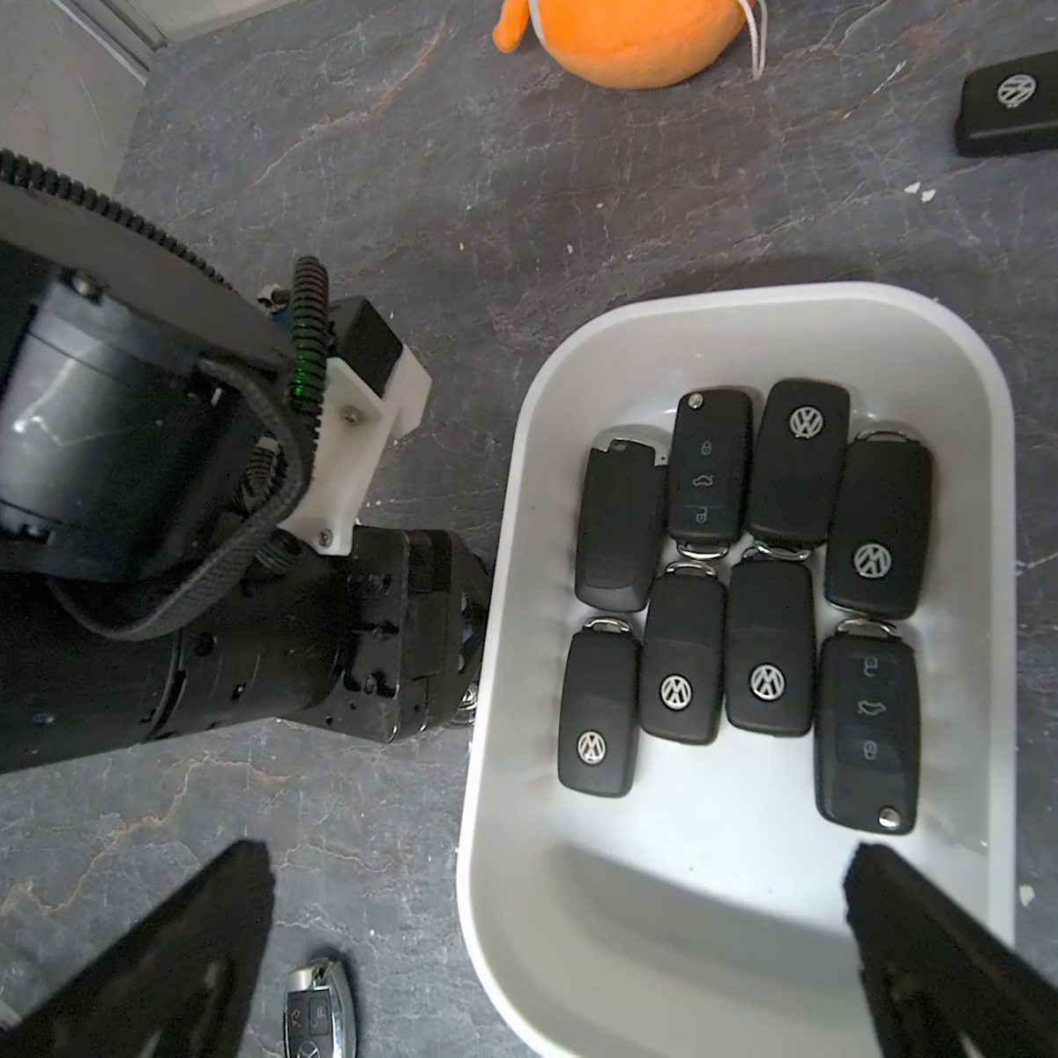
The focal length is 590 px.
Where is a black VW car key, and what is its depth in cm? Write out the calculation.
Pixel: (807, 409)
Edge pixels: (784, 548), (812, 381)
Span in the image = √((812 - 784)² + (548 - 381)²) = 169 px
True span ≈ 6.5 cm
Distance = focal length × true span / span in the image = 590 × 6.5 / 169 = 22.7 cm
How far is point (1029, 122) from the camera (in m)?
0.23
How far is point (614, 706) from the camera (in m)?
0.25
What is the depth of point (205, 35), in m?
0.52
